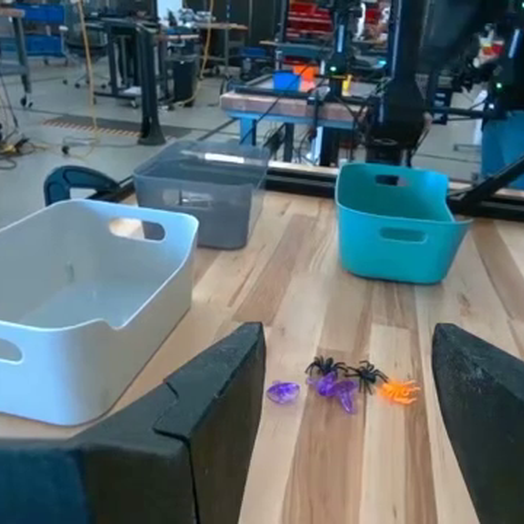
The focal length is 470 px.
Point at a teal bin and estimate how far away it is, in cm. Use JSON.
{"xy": [402, 233], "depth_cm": 48.3}
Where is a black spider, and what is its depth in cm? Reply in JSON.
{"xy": [367, 373], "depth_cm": 37.2}
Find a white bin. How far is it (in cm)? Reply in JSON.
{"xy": [42, 312], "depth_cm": 40.9}
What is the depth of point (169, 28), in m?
4.344
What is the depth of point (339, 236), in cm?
51.0
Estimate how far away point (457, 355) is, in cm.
9.0
